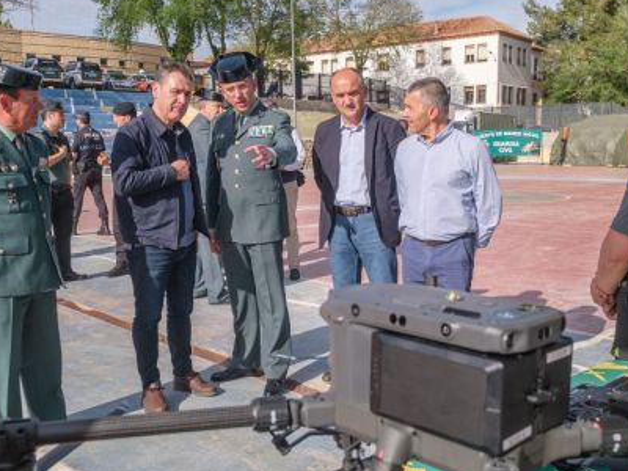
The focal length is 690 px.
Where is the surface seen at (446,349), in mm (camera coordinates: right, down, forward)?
(207, 177, 1051)

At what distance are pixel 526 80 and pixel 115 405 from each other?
70501 mm

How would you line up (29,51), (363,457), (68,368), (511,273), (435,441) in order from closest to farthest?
1. (435,441)
2. (363,457)
3. (68,368)
4. (511,273)
5. (29,51)

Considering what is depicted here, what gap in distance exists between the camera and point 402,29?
194 feet

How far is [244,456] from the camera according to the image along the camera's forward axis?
3459 mm

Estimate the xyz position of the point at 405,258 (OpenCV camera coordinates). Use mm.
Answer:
(583, 146, 4310)

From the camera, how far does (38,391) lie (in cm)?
352

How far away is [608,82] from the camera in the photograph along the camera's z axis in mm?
43941

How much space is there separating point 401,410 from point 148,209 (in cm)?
319

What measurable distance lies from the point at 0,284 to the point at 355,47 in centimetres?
5860

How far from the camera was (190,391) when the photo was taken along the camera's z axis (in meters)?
4.43

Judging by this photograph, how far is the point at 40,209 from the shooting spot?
3498 millimetres

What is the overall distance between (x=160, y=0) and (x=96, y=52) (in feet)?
49.8

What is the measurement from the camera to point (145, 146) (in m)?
4.12

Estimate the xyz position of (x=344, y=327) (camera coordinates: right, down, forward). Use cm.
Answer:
(5, 16, 118)

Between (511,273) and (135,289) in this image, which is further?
(511,273)

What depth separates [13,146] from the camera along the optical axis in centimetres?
338

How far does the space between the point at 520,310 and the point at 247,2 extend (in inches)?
2341

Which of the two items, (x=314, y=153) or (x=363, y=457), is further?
(x=314, y=153)

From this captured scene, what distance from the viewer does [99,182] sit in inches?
434

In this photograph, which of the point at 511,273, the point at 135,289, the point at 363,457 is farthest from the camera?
the point at 511,273

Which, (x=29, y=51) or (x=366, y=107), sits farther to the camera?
(x=29, y=51)

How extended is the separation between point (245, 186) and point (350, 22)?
56838 mm
